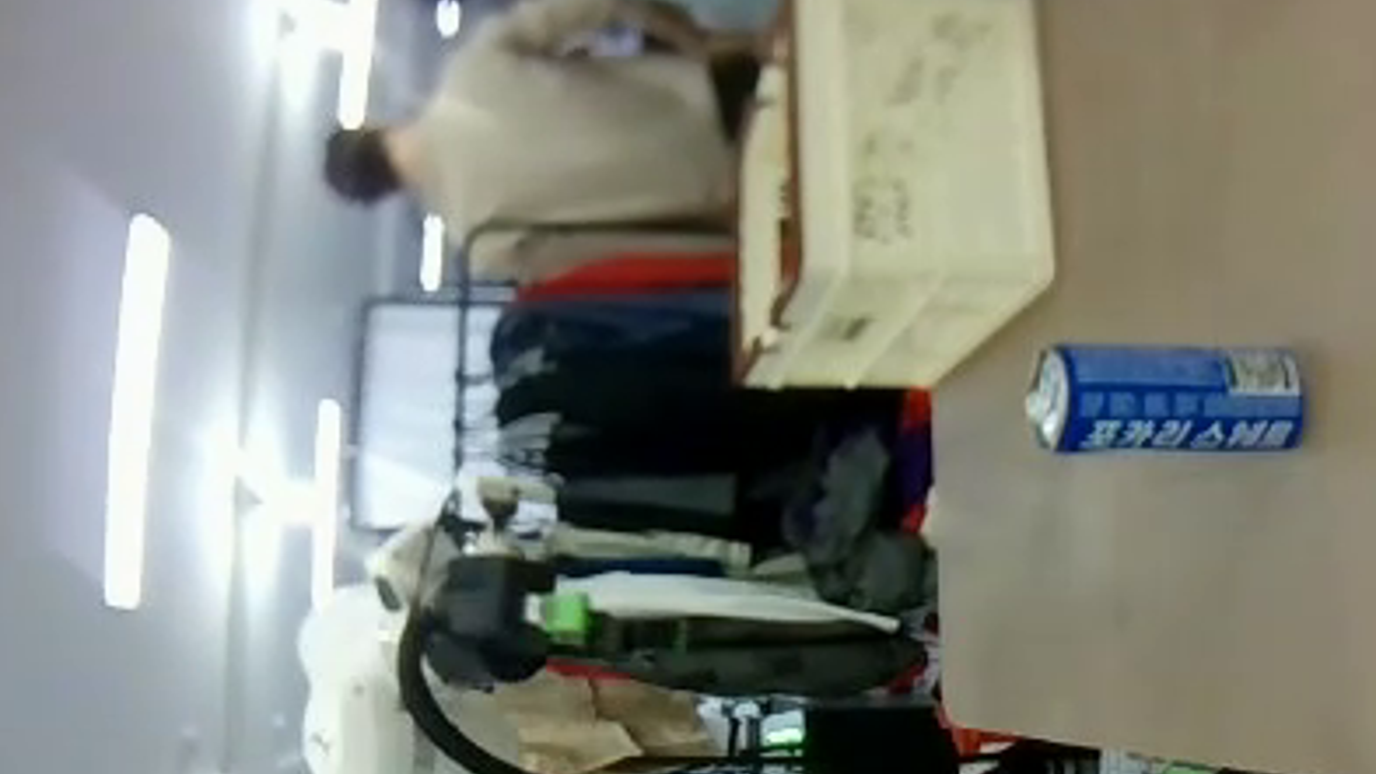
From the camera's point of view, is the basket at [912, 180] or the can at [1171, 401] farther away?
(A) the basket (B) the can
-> (A)
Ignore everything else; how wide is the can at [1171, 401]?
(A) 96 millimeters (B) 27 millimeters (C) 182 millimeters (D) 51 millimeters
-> (D)
